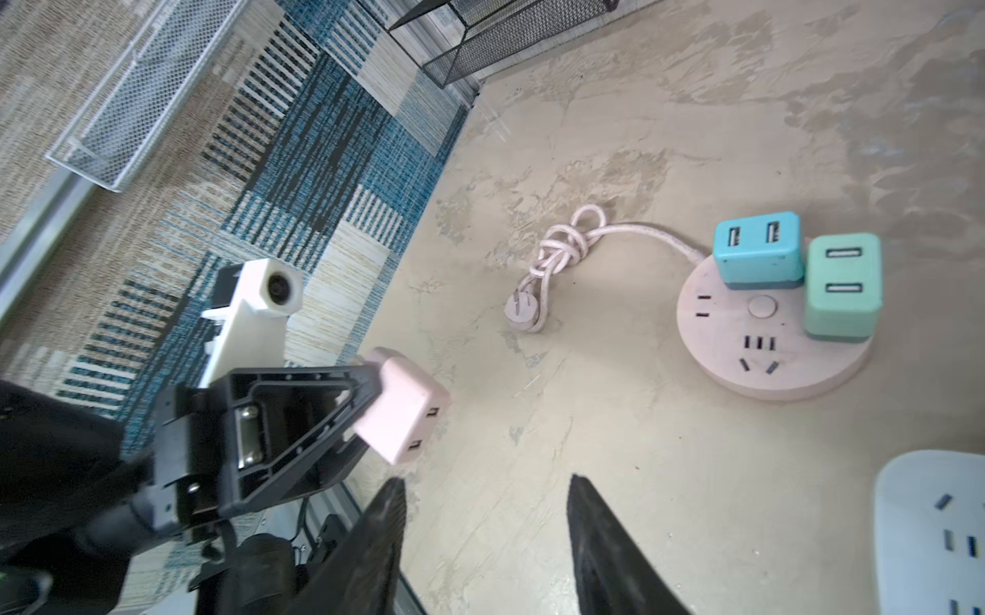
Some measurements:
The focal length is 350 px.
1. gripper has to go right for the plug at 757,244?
Yes
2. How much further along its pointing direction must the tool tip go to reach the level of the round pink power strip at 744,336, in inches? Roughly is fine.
5
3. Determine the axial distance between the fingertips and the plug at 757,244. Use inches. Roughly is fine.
5
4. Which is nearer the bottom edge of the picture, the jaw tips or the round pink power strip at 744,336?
The jaw tips
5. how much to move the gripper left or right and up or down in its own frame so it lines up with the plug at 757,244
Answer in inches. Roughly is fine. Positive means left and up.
[-6, 1]
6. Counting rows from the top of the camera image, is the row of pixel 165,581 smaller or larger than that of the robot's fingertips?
Larger
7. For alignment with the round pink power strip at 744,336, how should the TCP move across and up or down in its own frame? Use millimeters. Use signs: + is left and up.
[-168, -31]
